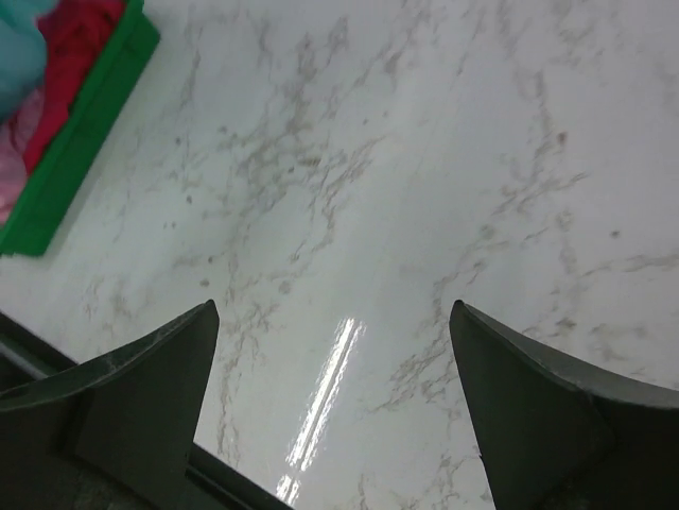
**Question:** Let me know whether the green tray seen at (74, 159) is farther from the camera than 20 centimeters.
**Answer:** yes

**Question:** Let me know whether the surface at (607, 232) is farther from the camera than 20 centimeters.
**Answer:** yes

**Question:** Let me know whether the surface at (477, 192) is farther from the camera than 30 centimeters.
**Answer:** yes

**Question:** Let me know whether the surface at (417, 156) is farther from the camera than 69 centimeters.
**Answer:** no

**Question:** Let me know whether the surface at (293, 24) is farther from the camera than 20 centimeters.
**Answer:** yes

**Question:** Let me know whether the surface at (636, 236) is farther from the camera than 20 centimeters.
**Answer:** yes

